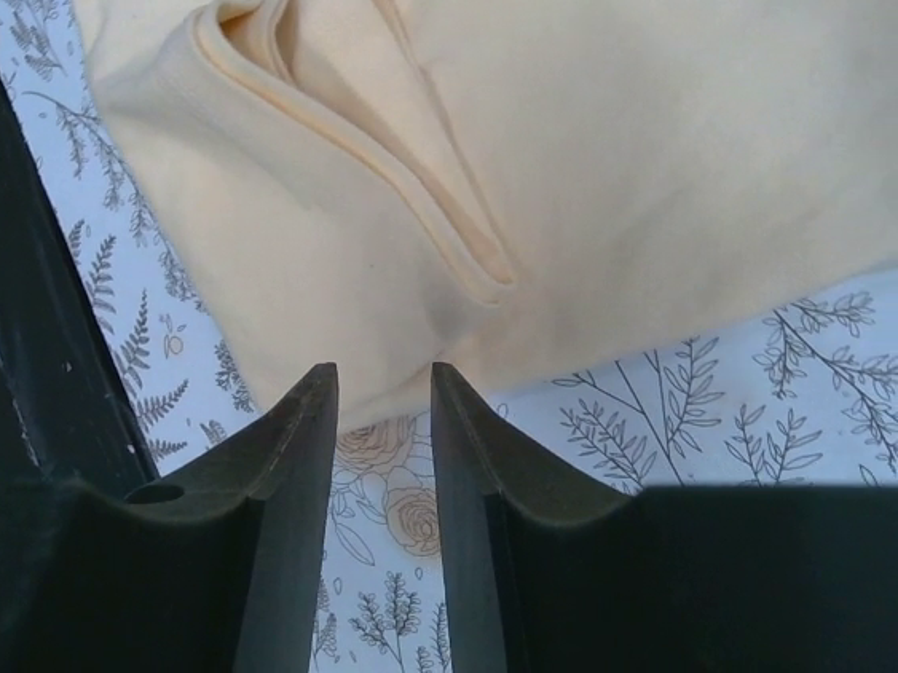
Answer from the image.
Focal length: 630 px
If the next step is backing off from the bare floral table covering at pixel (782, 397), which way, right or left in the camera image, should the gripper head?
left
From the camera's view, if the gripper moved a little rightward, would the space between it and the bare floral table covering at pixel (782, 397) get larger or smaller?
smaller
